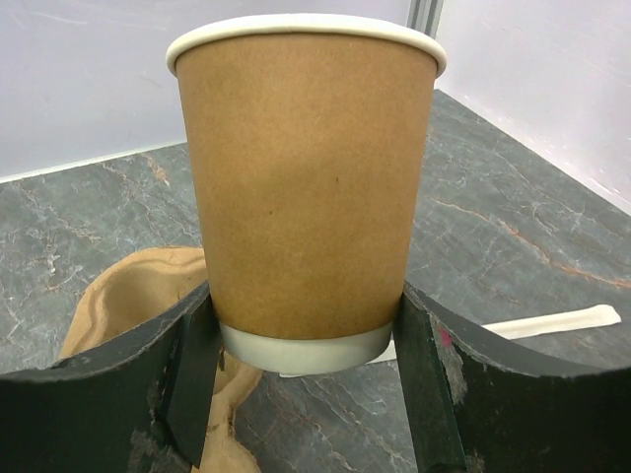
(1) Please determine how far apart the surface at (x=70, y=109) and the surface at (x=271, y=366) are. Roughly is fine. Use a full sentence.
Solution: The vector from the surface at (x=70, y=109) to the surface at (x=271, y=366) has a length of 0.43 meters.
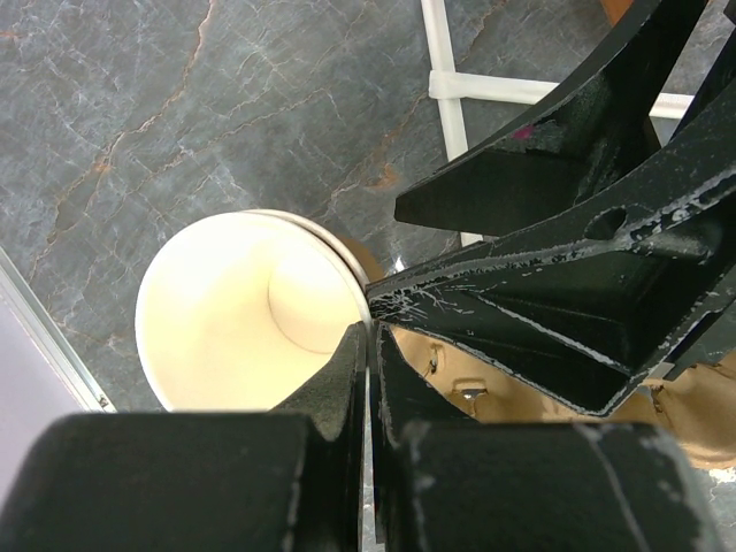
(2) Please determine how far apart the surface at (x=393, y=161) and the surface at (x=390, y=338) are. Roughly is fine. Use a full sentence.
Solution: The vector from the surface at (x=393, y=161) to the surface at (x=390, y=338) has a length of 0.16 meters.
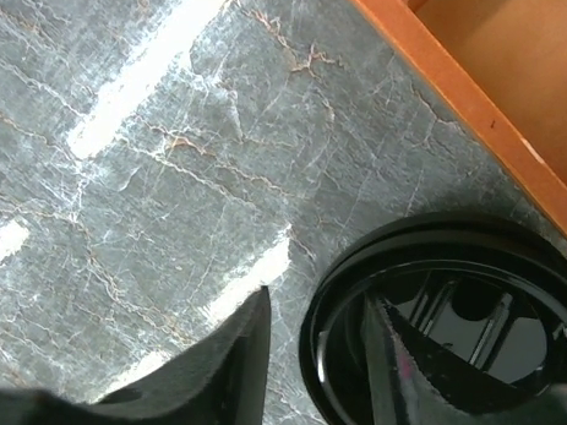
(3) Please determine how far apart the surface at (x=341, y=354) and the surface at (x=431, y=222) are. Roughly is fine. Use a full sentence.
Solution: The vector from the surface at (x=341, y=354) to the surface at (x=431, y=222) has a length of 0.05 meters.
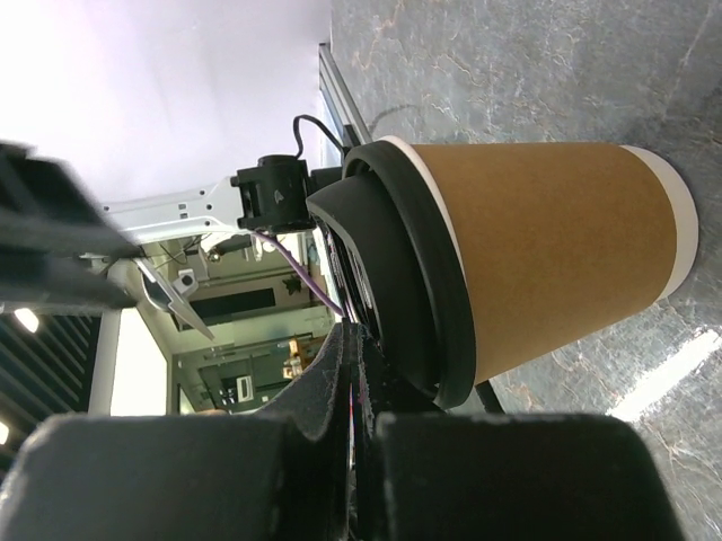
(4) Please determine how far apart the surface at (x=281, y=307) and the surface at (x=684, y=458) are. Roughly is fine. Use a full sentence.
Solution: The vector from the surface at (x=281, y=307) to the surface at (x=684, y=458) has a length of 5.35 meters.
